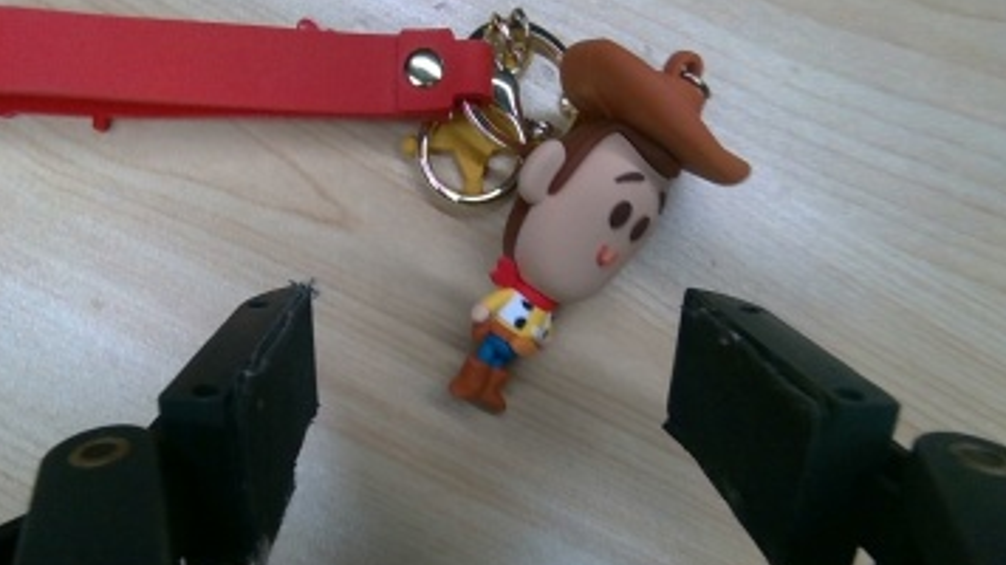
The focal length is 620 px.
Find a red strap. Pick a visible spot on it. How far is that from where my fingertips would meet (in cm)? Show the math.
Where the fingertips would meet: pixel (491, 343), depth ~ 11.2 cm
Red strap: pixel (46, 60), depth ~ 11.3 cm
Ahead = object depth - fingertip depth = 11.3 - 11.2 = 0.1 cm
Right of the fingertips ~ -8.2 cm
Down from the fingertips ~ -5.2 cm
Straight-line distance = sqrt(ahead**2 + right**2 + down**2) = sqrt(0.1**2 + (-8.2)**2 + (-5.2)**2) = 9.7 cm
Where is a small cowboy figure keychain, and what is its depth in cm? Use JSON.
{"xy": [594, 173], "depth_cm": 10.8}
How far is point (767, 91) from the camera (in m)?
0.14
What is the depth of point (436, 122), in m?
0.13
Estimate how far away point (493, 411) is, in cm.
13.3
